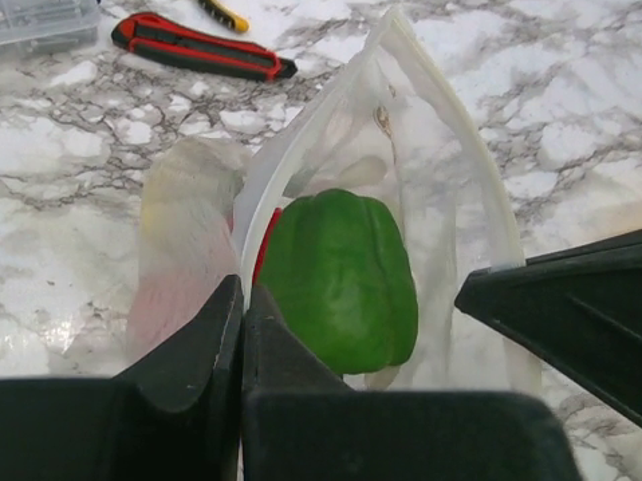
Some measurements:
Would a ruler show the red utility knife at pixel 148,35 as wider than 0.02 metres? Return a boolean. True
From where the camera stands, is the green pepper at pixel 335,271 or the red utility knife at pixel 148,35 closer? The green pepper is closer to the camera.
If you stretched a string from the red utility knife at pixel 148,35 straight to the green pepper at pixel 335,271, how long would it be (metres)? Estimated: 0.317 metres.
